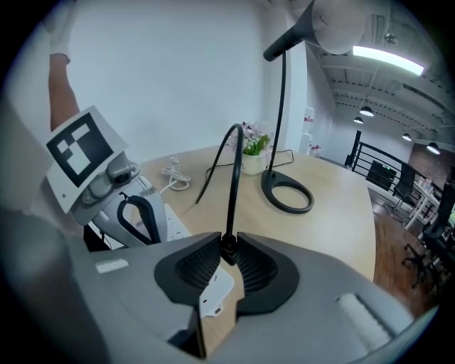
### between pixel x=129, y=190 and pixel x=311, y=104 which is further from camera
pixel x=311, y=104

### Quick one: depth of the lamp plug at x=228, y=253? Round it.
10 cm

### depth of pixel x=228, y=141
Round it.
35 cm

